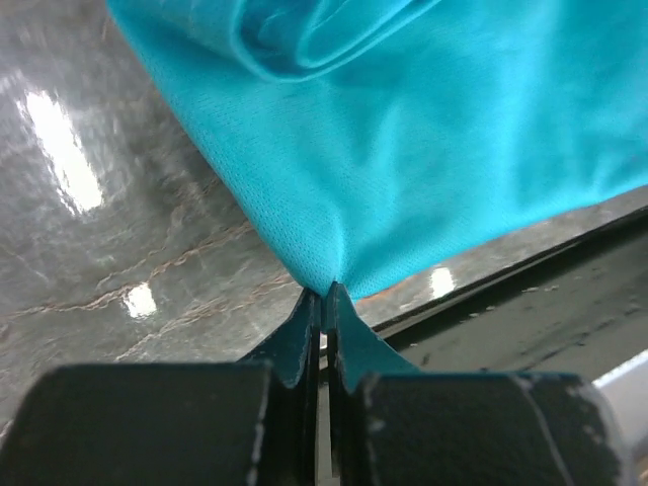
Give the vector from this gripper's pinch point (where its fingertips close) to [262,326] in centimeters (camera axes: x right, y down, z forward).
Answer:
(-2.8, 1.8, 2.9)

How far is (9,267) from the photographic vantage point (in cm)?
13.3

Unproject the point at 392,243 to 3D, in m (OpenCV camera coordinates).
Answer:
(0.026, 0.000, 0.162)

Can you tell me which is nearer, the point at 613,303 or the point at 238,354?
the point at 238,354

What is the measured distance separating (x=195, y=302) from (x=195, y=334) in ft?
0.050

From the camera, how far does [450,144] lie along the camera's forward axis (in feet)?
0.556

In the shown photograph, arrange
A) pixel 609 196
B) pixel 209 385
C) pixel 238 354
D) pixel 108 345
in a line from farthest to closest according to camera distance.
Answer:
pixel 609 196 > pixel 238 354 > pixel 108 345 > pixel 209 385

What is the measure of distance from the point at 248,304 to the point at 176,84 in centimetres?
9.1

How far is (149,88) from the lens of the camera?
0.428ft

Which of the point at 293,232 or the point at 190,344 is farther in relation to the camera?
the point at 190,344

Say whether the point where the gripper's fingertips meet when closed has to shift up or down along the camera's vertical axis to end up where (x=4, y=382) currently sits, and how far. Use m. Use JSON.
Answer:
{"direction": "down", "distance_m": 0.032}

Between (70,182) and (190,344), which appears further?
(190,344)

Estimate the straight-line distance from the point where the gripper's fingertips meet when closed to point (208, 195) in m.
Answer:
0.058

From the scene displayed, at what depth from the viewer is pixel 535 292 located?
0.808ft

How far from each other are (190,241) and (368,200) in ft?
0.233

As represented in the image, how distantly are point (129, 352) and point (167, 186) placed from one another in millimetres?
70

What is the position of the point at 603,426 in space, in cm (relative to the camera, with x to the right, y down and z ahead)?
(2.1, 1.4, 3.0)

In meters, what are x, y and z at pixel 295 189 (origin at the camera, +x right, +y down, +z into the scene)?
(-0.012, -0.020, 0.143)

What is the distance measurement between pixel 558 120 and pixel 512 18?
54 millimetres

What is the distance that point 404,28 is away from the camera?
0.492 ft

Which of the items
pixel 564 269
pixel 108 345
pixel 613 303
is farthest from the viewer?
pixel 613 303

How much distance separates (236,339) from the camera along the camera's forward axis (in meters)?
0.176

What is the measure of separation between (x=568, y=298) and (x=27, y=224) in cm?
29.2

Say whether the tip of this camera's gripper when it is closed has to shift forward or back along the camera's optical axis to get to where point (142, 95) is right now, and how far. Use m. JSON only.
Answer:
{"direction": "back", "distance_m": 0.019}

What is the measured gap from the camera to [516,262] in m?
0.231

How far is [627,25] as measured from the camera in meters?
0.191

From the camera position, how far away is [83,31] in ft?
0.390
